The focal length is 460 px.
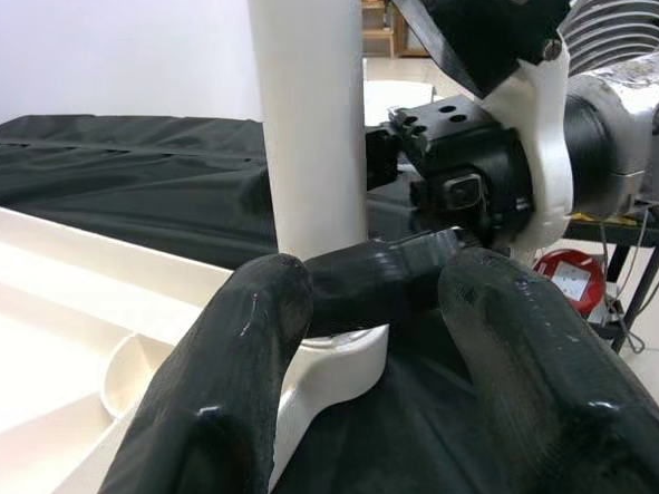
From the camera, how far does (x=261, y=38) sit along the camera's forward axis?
14.9 centimetres

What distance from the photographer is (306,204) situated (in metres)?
0.171

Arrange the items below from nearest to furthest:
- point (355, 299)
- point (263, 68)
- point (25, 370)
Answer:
point (355, 299) → point (263, 68) → point (25, 370)

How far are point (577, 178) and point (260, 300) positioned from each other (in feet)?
0.470

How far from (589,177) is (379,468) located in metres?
0.135

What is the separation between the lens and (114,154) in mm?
446

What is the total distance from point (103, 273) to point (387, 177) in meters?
0.176

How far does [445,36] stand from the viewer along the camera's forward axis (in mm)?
131

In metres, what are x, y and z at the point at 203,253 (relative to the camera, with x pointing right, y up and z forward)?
(-0.083, -0.004, 0.296)

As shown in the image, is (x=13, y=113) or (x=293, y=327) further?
(x=13, y=113)

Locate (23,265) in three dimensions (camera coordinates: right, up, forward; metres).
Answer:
(-0.185, -0.011, 0.269)

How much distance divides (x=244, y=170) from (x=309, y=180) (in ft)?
0.839

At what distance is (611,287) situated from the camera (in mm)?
945

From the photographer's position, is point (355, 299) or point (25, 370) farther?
point (25, 370)

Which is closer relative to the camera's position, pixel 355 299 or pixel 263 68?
pixel 355 299

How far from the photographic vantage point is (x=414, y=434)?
174 millimetres

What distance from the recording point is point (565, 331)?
6.2cm

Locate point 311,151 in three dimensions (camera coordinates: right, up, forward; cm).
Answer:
(-0.6, 3.5, 16.0)

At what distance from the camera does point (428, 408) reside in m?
0.184

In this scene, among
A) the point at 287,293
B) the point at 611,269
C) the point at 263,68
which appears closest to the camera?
the point at 287,293

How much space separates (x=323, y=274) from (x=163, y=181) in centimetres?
31.3

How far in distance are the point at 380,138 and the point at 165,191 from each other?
24.9cm

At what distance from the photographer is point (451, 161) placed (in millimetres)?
157
